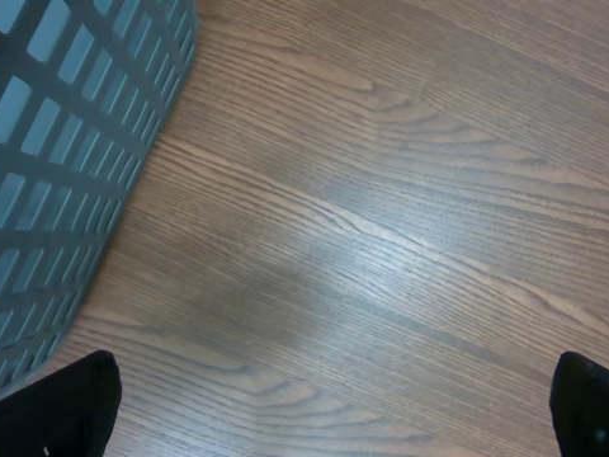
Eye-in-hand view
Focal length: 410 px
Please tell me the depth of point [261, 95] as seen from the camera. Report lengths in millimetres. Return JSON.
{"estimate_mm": 379}
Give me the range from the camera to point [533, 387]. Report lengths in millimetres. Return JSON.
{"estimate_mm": 370}
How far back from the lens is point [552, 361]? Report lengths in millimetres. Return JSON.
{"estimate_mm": 371}
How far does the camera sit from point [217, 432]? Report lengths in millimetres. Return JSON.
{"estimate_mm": 363}
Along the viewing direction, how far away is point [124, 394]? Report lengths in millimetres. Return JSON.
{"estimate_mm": 363}
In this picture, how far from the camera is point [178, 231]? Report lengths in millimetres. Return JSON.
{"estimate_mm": 371}
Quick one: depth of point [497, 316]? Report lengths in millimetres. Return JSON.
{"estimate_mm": 373}
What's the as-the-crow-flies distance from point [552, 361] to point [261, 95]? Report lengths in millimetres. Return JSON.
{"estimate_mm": 367}
